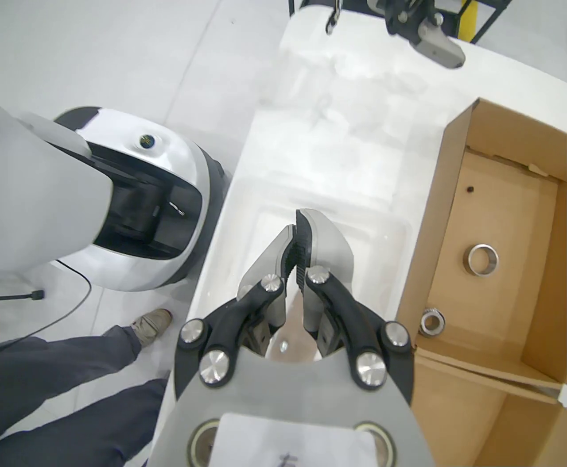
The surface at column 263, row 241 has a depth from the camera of 31.1 centimeters.
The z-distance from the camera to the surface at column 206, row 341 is 6.6 centimeters.
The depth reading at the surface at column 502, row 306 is 29.2 centimeters.
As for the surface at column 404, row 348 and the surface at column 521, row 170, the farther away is the surface at column 521, row 170.
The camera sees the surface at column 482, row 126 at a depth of 26.8 centimeters.
